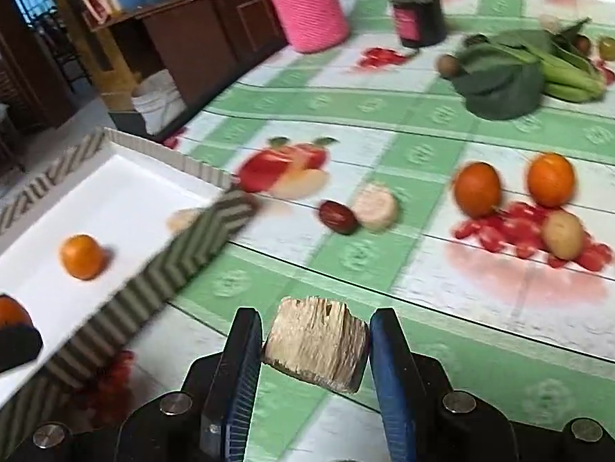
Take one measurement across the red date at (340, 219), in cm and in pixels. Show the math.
Physical size ≈ 2.8 cm
Edge pixels: (319, 203), (355, 231)
Apparent size = sqrt((355 - 319)^2 + (231 - 203)^2) = 46 px
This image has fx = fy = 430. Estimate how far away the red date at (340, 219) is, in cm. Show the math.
Distance from the camera = focal length * physical size / apparent size = 430 * 2.8 / 46 = 26.2 cm
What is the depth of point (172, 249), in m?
0.255
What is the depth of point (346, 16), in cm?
57.7
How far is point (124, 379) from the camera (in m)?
0.229
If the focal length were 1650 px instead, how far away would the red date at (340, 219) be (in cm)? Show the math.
Distance from the camera = focal length * physical size / apparent size = 1650 * 2.8 / 46 = 100.4 cm
